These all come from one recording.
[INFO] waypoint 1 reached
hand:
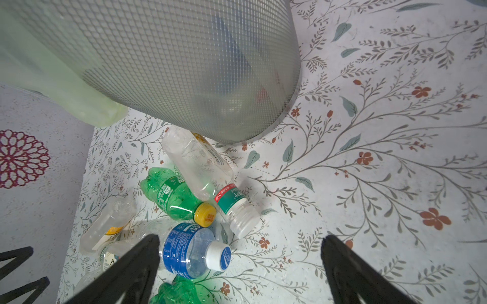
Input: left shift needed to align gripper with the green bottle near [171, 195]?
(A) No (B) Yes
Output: B
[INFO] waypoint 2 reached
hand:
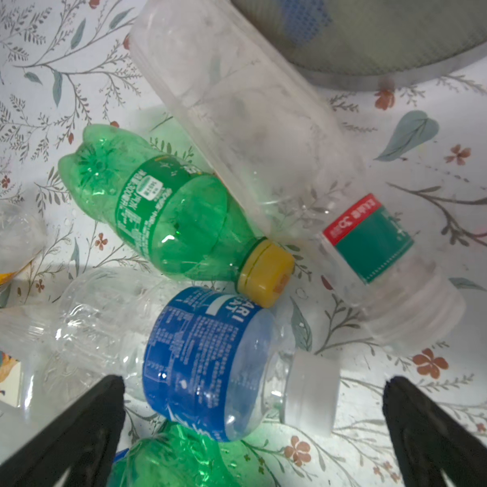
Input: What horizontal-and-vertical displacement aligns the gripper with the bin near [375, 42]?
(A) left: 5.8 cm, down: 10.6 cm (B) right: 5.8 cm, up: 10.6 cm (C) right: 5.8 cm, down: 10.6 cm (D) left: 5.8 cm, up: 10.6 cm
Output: B
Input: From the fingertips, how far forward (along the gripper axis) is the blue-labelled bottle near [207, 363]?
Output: 2.0 cm
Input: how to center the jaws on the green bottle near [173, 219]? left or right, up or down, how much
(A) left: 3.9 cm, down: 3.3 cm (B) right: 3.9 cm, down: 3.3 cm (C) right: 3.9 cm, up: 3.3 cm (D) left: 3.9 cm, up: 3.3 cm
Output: D
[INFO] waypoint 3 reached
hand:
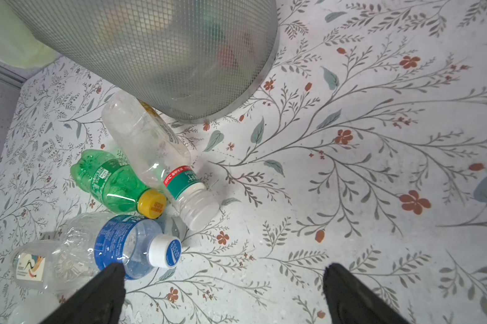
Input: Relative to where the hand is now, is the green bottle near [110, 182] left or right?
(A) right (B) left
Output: B
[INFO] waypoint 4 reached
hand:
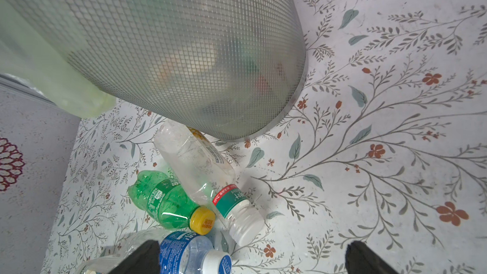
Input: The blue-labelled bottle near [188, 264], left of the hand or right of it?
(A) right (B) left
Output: B
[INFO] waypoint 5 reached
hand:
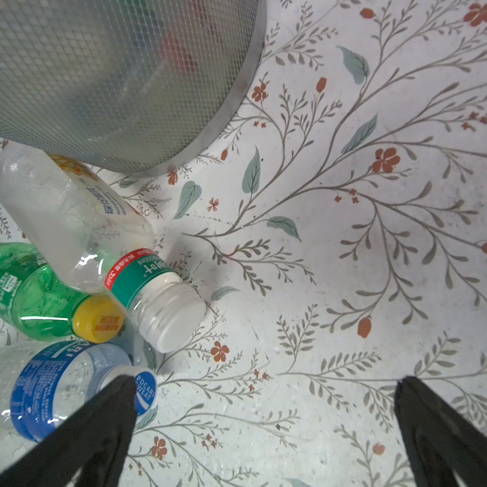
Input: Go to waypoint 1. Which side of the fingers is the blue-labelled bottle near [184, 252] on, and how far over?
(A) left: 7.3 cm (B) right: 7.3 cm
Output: A
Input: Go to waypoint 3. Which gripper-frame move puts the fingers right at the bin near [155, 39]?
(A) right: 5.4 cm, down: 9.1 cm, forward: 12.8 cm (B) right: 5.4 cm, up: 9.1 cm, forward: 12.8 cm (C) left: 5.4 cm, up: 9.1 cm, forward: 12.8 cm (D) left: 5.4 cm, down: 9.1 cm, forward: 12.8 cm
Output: C
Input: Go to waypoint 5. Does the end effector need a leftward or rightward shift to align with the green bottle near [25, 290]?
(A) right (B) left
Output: B
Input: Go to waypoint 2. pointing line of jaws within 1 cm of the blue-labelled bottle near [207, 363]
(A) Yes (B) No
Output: B
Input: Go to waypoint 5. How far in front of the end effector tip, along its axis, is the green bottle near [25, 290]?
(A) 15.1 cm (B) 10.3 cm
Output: B
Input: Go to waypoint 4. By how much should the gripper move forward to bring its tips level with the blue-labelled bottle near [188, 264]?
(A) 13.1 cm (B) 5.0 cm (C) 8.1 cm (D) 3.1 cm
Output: C
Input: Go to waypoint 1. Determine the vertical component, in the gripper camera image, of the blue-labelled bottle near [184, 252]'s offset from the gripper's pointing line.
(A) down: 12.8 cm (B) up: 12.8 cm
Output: A
